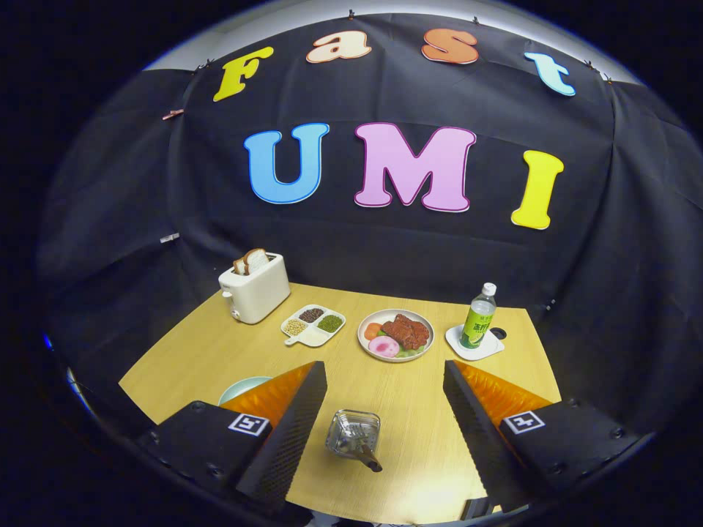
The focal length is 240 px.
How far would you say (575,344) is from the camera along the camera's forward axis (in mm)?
581

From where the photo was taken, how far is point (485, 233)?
67.1 cm

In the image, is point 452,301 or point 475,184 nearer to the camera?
point 475,184

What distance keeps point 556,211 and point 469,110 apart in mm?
470

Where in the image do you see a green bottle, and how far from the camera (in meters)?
[478, 318], 0.452 meters

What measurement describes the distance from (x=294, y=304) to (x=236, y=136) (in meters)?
0.769

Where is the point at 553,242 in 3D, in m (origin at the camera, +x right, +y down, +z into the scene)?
(0.685, -0.094, 0.609)

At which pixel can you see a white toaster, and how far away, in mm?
(254, 288), 659 mm

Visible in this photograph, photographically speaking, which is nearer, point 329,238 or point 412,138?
point 412,138

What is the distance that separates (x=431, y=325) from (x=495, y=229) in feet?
1.327

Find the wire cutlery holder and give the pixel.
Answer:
(354, 434)

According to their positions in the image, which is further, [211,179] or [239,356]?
[211,179]

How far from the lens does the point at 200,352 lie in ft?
1.803

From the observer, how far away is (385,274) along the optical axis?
836mm

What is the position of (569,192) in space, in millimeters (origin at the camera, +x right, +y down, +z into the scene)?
(699, -290, 511)

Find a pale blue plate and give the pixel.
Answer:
(241, 388)

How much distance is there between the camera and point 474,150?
563mm

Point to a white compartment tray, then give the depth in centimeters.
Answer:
(314, 325), 66.3 centimeters

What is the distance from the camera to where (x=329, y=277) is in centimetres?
90.3

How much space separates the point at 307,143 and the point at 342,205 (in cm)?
27.1

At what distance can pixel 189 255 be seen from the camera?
0.985 meters

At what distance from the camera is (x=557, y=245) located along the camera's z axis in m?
0.607
